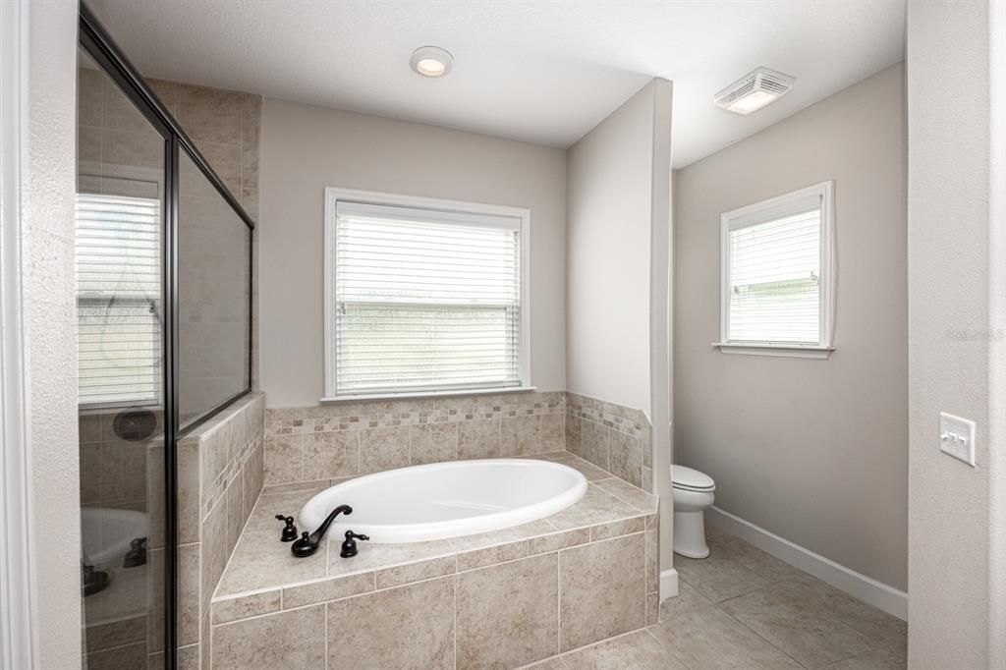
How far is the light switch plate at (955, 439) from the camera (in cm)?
116.5
